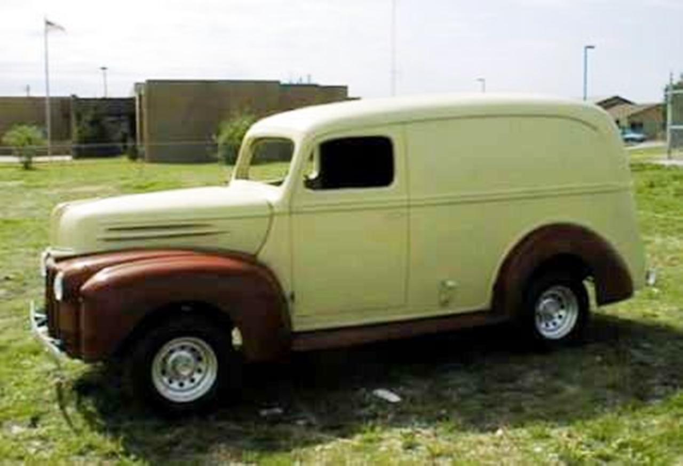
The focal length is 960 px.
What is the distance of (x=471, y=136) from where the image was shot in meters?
6.81

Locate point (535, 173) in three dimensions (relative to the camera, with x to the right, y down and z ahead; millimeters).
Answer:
(1424, -435, 7055)

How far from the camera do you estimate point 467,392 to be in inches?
248

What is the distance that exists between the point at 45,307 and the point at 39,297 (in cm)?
330

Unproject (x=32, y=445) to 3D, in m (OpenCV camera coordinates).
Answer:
(-1.74, 1.20, 5.41)

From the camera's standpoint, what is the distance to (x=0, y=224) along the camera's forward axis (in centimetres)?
1631

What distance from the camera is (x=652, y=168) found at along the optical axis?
87.0 ft

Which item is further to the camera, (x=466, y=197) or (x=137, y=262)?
(x=466, y=197)

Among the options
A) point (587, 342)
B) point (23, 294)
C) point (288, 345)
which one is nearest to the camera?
point (288, 345)

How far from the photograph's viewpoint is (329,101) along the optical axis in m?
56.2

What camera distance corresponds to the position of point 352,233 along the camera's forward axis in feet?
21.1

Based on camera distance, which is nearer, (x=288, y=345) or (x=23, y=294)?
(x=288, y=345)

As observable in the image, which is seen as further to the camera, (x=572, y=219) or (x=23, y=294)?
(x=23, y=294)

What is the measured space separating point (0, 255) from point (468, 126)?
799 cm

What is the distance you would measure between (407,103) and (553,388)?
2180 mm

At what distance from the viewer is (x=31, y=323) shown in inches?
305

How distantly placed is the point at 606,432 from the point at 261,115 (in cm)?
4808

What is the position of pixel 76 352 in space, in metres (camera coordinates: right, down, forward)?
(-1.58, 0.71, 5.71)

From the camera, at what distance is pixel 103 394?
631 centimetres

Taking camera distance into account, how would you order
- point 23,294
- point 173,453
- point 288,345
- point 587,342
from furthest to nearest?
point 23,294 → point 587,342 → point 288,345 → point 173,453

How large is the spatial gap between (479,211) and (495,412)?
63.3 inches

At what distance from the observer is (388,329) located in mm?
6625

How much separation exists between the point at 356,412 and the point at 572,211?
2440mm
